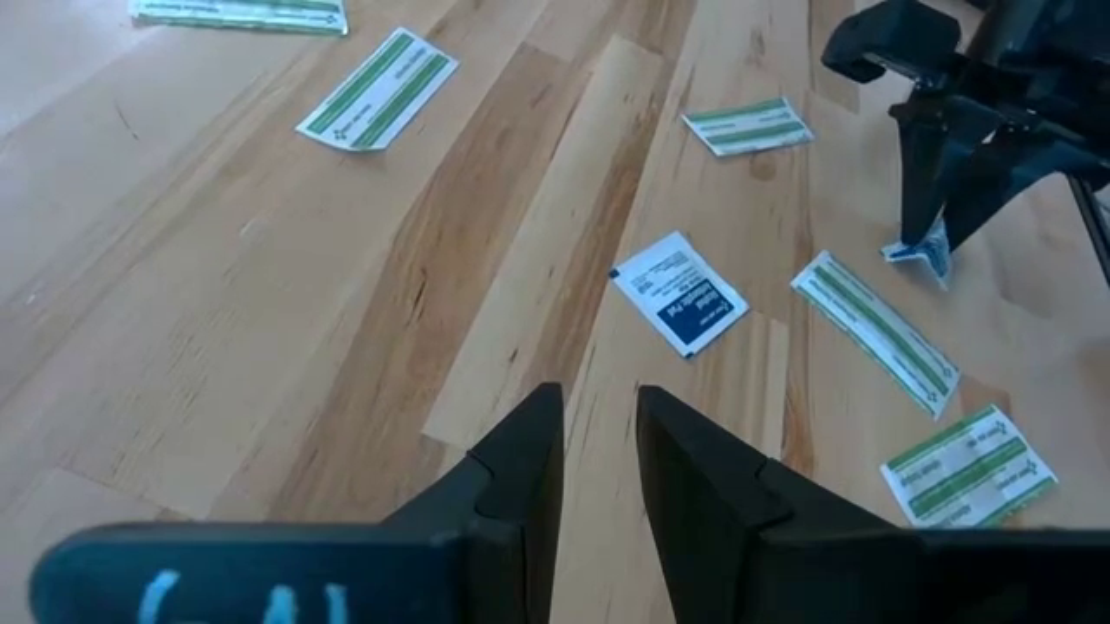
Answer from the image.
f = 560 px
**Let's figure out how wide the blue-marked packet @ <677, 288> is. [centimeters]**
5.0

